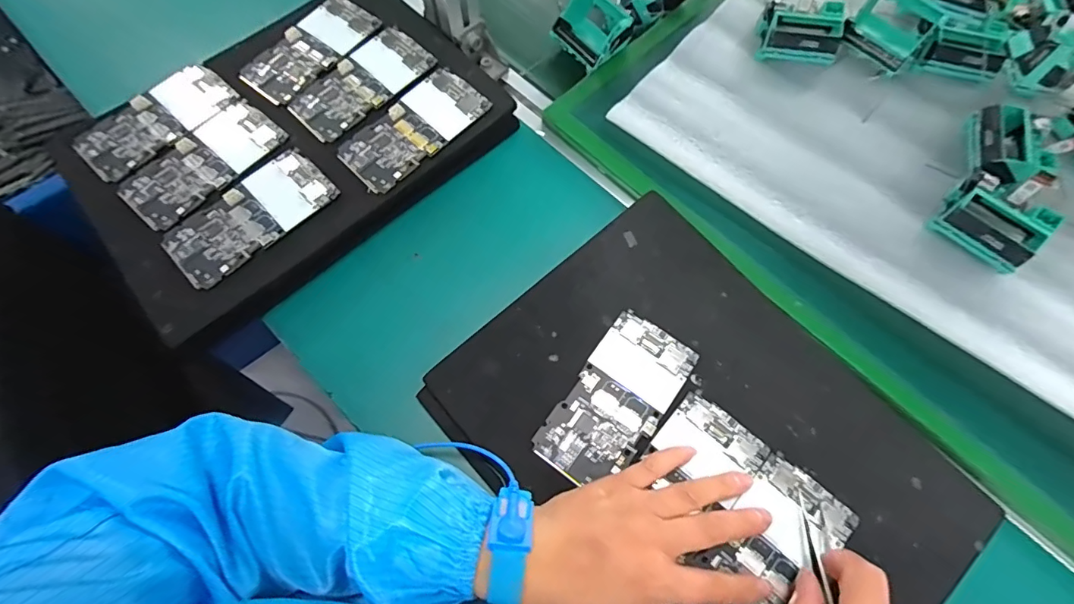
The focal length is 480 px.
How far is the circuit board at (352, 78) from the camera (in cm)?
44.4
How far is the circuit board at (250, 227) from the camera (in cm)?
39.1
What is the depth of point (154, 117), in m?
0.413
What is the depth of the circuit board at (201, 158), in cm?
40.9
